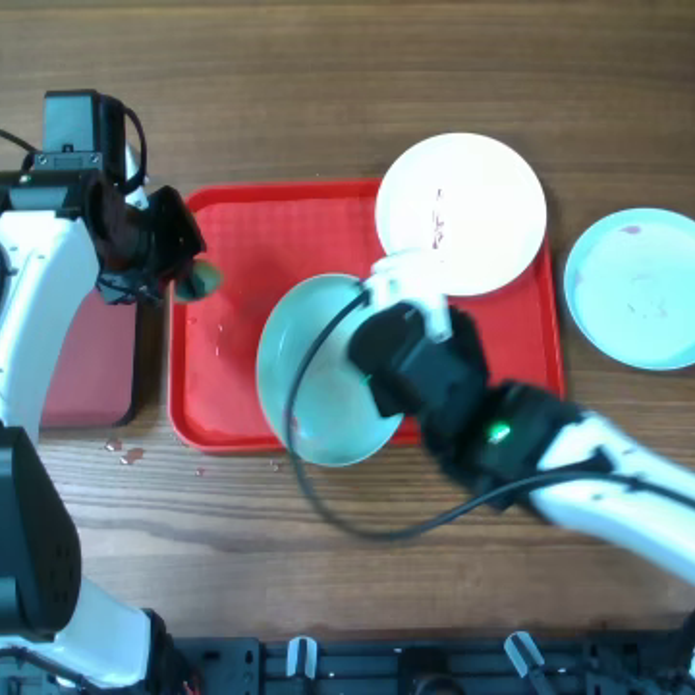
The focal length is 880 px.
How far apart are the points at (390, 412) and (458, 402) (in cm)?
14.4
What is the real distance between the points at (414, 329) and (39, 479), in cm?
24.5
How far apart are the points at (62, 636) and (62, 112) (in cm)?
36.5
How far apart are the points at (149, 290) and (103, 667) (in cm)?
31.7
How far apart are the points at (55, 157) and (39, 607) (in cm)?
33.8
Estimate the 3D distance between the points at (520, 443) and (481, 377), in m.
0.06
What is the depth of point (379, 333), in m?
0.60
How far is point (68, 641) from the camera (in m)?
0.55
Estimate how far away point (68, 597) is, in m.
0.49
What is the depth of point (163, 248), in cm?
74.5
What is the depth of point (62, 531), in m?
0.48
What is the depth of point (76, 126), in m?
0.64
